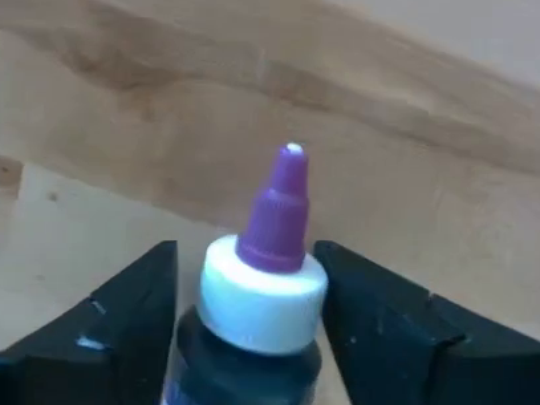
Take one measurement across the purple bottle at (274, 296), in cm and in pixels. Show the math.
True size ≈ 2.5 cm
Edge pixels: (201, 282), (322, 306)
Apparent size = sqrt((322 - 201)^2 + (306 - 282)^2) = 123 px
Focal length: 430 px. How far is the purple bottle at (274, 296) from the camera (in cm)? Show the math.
Distance from the camera = focal length * true size / apparent size = 430 * 2.5 / 123 = 8.7 cm
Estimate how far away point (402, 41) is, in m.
0.10
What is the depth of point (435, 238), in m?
0.11
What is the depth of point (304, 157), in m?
0.09
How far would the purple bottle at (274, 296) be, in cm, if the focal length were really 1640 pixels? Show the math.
Distance from the camera = focal length * true size / apparent size = 1640 * 2.5 / 123 = 33.3 cm
